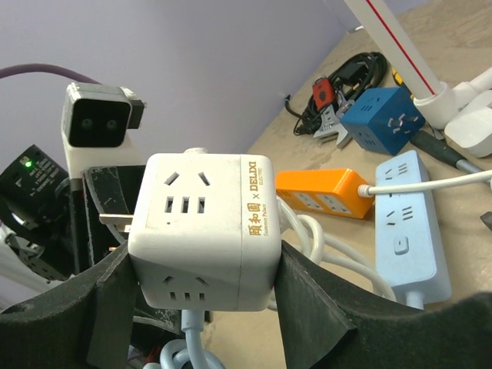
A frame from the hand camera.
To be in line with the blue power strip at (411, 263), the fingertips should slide 6.3 in to the right.
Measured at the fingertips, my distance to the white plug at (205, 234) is 1.2 in.
